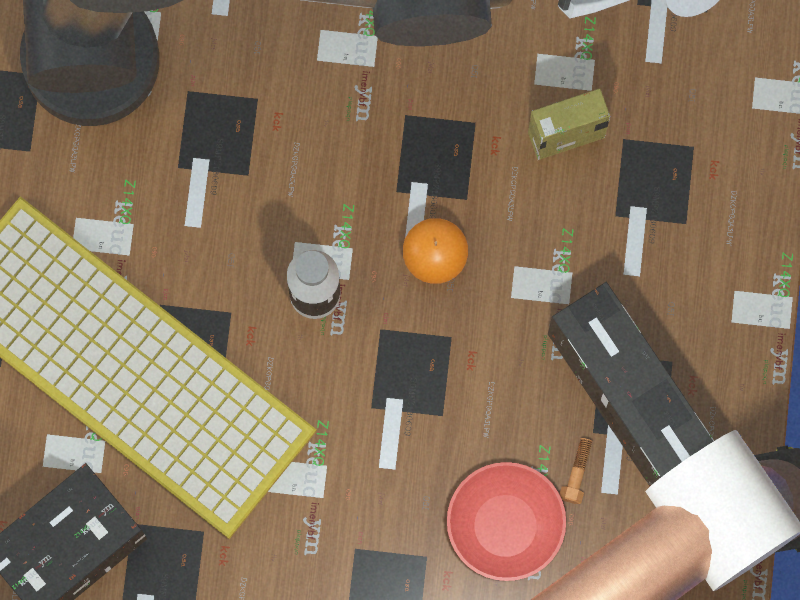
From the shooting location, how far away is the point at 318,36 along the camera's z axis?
130.30 inches

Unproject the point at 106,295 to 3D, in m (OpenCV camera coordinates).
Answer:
(-0.275, -0.004, 3.244)

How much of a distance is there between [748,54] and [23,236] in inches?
27.97

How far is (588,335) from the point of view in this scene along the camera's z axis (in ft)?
10.370

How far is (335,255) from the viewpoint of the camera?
3.269 metres

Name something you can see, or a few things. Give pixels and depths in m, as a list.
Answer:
- keyboard (139, 374): 3.232 m

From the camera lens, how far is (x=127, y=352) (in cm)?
323.4

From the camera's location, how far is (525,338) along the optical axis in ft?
10.677

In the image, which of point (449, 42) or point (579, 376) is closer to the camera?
point (449, 42)

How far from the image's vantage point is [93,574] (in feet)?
10.378

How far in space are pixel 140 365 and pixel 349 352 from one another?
19.6 cm

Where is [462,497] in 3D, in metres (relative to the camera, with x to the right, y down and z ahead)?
(0.058, 0.183, 3.202)

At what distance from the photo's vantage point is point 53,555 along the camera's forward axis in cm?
314.4

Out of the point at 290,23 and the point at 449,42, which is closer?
the point at 449,42

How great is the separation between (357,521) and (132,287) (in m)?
0.305

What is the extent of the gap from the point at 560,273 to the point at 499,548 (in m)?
0.268

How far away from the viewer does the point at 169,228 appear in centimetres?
327.4
